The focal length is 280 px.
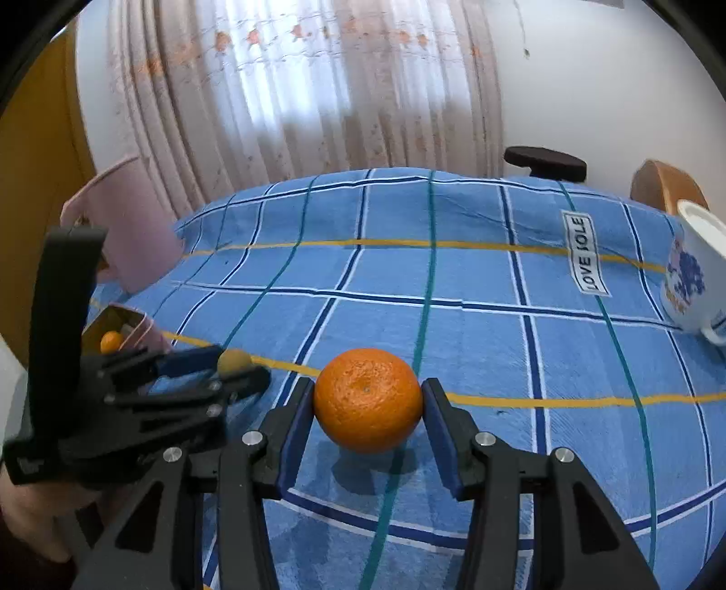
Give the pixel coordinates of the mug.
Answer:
[694, 282]

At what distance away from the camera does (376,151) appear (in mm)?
1179

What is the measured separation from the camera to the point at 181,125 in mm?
661

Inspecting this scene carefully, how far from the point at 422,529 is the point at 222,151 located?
3.750 ft

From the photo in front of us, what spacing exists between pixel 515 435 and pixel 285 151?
3.973 ft

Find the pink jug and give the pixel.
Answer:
(123, 227)

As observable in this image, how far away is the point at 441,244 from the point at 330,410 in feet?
0.674

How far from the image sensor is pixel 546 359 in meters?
0.149

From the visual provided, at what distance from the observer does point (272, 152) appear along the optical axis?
0.947 meters

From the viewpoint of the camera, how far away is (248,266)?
31.0cm

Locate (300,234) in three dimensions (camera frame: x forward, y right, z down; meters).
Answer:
(0.320, -0.079, -0.094)

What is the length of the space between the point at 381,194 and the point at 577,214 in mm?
212

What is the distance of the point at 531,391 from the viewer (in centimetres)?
13.6

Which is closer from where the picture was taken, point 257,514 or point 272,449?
point 257,514

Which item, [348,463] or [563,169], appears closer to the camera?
[348,463]

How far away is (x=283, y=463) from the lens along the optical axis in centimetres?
6.6

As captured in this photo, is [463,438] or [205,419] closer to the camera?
[463,438]

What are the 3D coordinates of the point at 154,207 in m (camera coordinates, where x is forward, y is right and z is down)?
(0.335, -0.345, -0.172)

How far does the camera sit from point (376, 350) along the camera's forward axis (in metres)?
0.119
